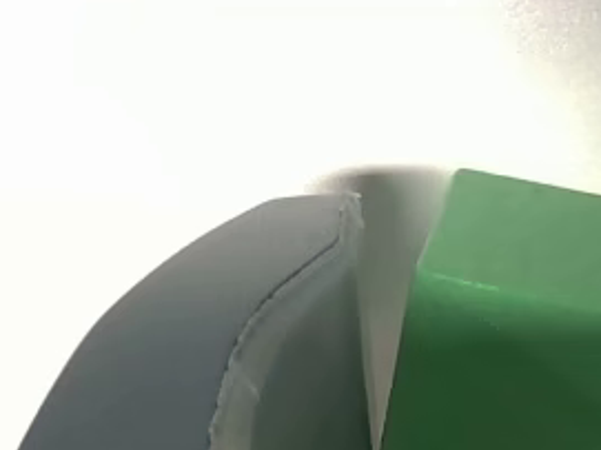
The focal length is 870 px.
From the camera's point of view, how much farther is pixel (1, 125) than the green cube @ (546, 353)?
=> 2.4 inches
From the camera's point of view, how much farther is pixel (138, 72) than pixel (544, 326)?
=> 1.9 inches
From the camera's point of view, how much farther is pixel (198, 185) than pixel (475, 180)?
=> 0.9 inches
How far off is pixel (194, 103) from whoever took this picture?
=> 6.2 inches
Estimate the camera's range to pixel (537, 393).
=> 4.5 inches
How far from pixel (1, 125) is the green cube @ (546, 353)?
=> 4.5 inches
Let me check the distance from pixel (194, 103) to pixel (138, 72).
=> 0.4 inches
